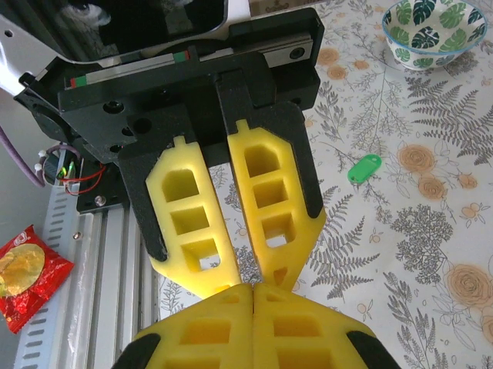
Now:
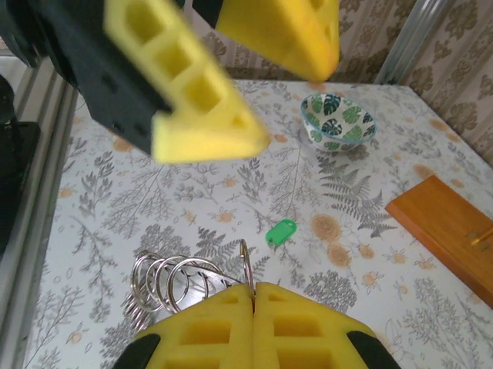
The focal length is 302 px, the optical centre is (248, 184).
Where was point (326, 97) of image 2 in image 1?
[416, 1]
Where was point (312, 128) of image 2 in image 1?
[397, 47]
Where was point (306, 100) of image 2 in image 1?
[389, 12]
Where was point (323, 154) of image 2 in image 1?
[413, 74]
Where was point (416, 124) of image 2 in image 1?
out of view
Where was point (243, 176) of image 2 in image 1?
[321, 114]
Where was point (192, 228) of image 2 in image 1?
hidden
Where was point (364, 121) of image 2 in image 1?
[470, 21]
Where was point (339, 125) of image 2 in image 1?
[435, 34]
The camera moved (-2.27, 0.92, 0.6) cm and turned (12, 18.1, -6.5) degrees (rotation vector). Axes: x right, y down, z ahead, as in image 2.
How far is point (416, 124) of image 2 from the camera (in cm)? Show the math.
In image 1: out of view, so can't triangulate
Depth by eye: about 60.6 cm
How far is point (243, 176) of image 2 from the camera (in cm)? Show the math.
In image 1: (321, 114)
Lens distortion: small
With the camera's turn undone = (321, 114) rotated by (-12, -18.1, 6.5) degrees = (227, 183)
Disparity in x = 227 - 243 = -16 px
Pixels from centre = 227 - 248 = -21 px
Depth = (focal length * move right - pixels from centre * move ahead) / disparity = (302 * (-2.27) - (-21) * 0.6) / (-16) = (-685.54 - (-12.6)) / (-16) = -672.94 / (-16) = 42.1 cm
